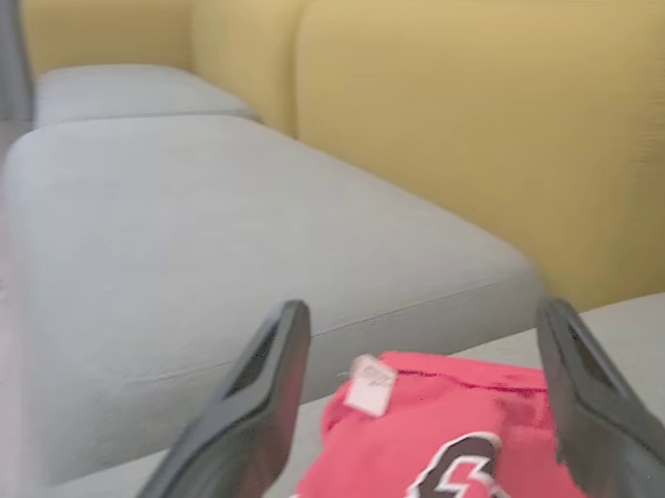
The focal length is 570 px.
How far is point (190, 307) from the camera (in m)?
0.534
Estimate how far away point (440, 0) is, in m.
0.962
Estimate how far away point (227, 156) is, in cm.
99.9
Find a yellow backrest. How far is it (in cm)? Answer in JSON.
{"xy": [566, 105], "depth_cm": 71.0}
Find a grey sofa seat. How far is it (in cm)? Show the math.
Position in the image: (100, 97)
Opposite edges: (37, 96), (225, 91)
Apparent size = √((225 - 37)² + (96 - 91)²) = 188 px
True size ≈ 56.9 cm
Depth = focal length × true size / apparent size = 570 × 56.9 / 188 = 172.5 cm
